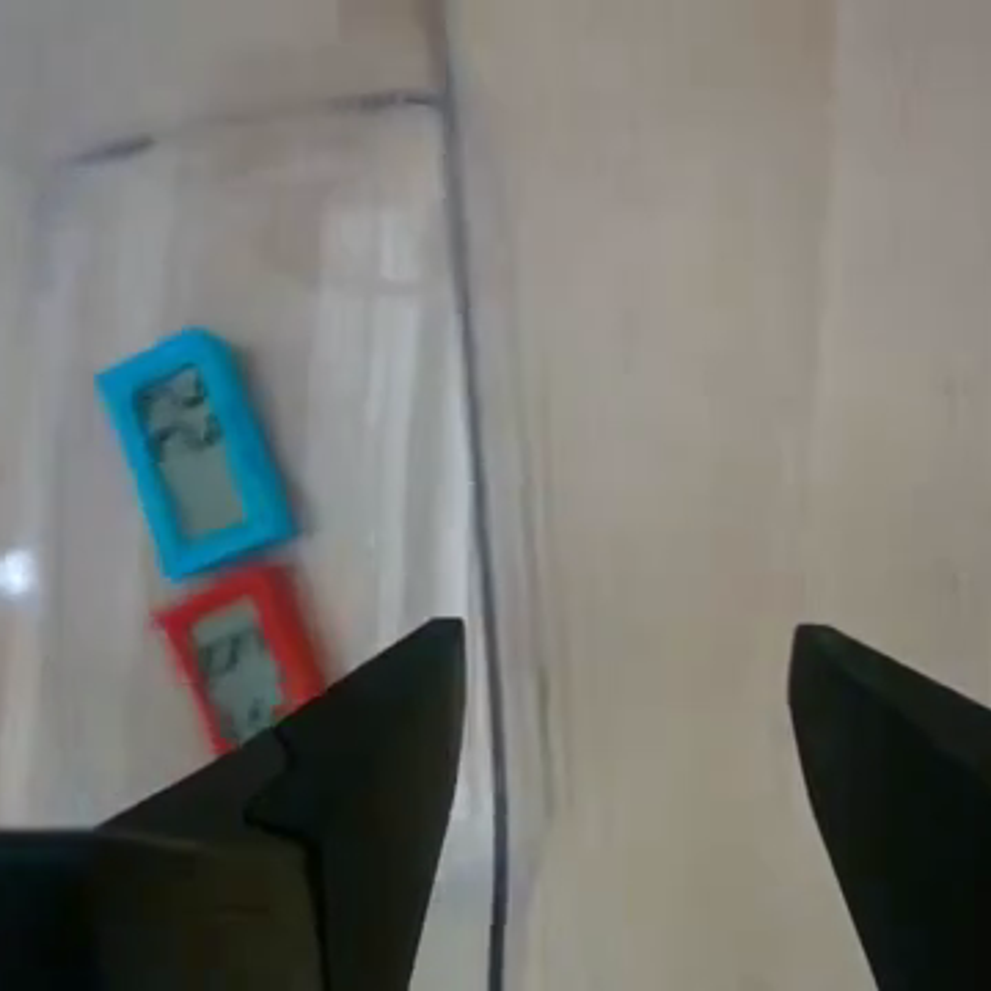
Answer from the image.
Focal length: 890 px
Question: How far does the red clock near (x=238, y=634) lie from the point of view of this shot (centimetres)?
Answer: 24.0 centimetres, roughly.

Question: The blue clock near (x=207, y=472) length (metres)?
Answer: I'd say 0.062 metres.

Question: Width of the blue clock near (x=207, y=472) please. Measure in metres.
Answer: Close to 0.036 metres.

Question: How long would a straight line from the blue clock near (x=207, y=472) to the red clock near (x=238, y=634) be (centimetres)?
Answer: The distance is about 4.5 centimetres.

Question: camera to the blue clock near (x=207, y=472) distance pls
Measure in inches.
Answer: Looks like 9.5 inches.

